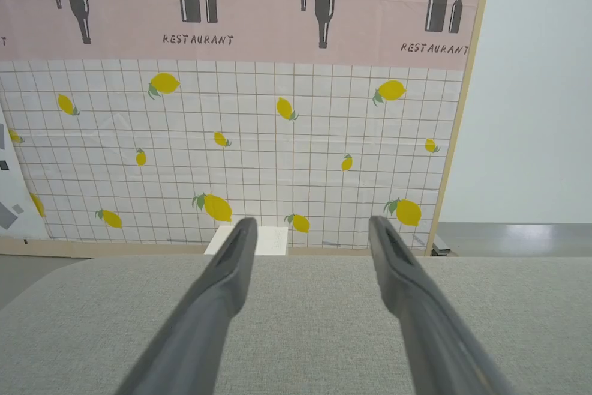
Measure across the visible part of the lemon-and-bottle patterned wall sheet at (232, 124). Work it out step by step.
True size ≈ 126.2 cm
Edge pixels: (8, 124), (453, 124)
Size in pixels = 453 - 8 = 445 px
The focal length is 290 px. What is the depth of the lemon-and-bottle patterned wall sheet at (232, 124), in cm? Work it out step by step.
Depth = focal length * true size / size in pixels = 290 * 126.2 / 445 = 82.2 cm
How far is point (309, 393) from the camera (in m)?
0.22
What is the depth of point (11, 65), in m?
0.73
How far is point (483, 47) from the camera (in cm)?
89.6
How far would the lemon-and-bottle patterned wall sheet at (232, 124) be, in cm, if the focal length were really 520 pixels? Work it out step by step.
Depth = focal length * true size / size in pixels = 520 * 126.2 / 445 = 147.5 cm
